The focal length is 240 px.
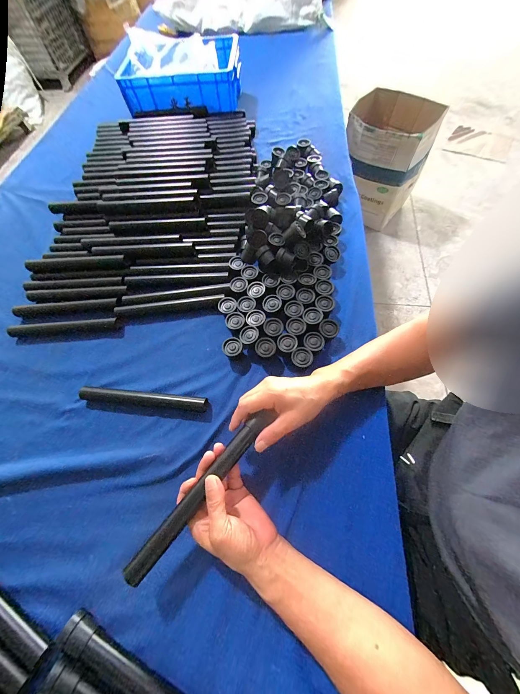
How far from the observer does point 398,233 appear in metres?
1.45

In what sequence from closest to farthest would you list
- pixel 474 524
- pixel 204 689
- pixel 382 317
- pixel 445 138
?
pixel 474 524, pixel 204 689, pixel 382 317, pixel 445 138

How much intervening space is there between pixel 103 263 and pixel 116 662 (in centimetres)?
61.1

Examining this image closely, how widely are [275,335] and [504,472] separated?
323 mm

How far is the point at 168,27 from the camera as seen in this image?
99.6 centimetres

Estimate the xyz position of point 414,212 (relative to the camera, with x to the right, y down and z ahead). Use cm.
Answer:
(93.8, -81.6, 147.9)

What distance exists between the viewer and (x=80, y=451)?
1.274 feet

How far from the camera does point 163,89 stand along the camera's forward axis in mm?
670

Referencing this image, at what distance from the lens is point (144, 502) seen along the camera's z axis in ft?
1.20

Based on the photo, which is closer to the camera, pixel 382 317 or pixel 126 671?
pixel 126 671

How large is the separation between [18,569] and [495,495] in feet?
1.94

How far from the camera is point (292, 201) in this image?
0.52m

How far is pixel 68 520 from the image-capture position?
0.36m

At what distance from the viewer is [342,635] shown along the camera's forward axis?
0.831 ft

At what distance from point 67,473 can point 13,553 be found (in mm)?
111

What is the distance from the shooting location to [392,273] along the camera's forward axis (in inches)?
52.90

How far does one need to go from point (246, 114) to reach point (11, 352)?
0.84 m

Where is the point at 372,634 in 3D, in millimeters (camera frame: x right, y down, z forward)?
(117, 299, 254)

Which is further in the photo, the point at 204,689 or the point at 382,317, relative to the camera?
the point at 382,317

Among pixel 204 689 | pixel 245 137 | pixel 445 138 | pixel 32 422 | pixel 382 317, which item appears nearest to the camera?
pixel 204 689

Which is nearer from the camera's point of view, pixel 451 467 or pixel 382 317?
pixel 451 467

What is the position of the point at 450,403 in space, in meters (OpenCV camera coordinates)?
(0.354, 0.106, 0.452)

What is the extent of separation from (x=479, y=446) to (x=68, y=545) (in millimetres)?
558
